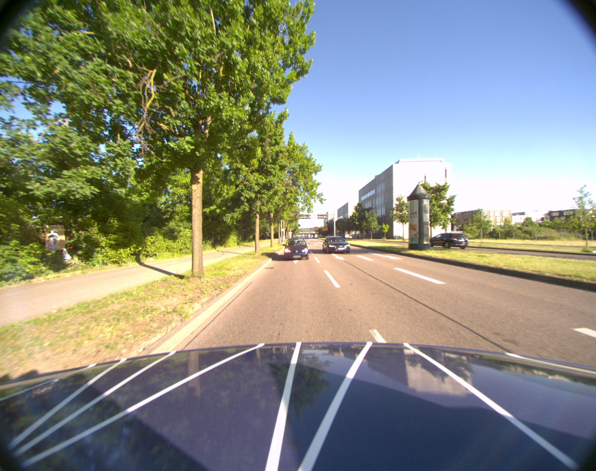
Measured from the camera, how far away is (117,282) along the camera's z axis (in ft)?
23.6

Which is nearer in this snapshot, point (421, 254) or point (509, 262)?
point (509, 262)

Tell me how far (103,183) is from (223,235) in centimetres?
1753

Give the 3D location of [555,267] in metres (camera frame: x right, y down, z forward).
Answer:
(9.79, 1.14, 7.99)

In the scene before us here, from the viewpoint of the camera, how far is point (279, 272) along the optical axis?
9906mm

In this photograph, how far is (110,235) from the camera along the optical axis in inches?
358

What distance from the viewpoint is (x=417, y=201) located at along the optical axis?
16.1 m

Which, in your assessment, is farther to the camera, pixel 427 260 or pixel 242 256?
pixel 242 256

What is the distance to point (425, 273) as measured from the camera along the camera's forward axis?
8769 millimetres

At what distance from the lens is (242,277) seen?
8.28m

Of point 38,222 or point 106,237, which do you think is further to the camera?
point 106,237

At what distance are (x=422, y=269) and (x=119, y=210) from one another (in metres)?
14.0

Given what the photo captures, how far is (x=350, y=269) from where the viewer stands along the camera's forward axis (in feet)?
33.0

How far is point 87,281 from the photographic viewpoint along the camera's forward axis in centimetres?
727

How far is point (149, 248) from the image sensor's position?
1179 cm

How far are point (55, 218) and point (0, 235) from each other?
3.88 ft

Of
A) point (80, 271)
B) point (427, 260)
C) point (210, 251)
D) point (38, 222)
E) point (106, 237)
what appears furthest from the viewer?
point (210, 251)

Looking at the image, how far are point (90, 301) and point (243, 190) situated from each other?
945 centimetres

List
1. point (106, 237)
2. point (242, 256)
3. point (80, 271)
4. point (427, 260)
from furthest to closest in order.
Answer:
point (242, 256) → point (427, 260) → point (106, 237) → point (80, 271)

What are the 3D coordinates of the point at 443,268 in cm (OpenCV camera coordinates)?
(676, 143, 982)

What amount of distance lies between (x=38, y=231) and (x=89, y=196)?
4.42 metres

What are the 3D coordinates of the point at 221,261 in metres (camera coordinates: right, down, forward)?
(-5.01, 1.55, 13.51)

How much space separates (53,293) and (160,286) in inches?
100
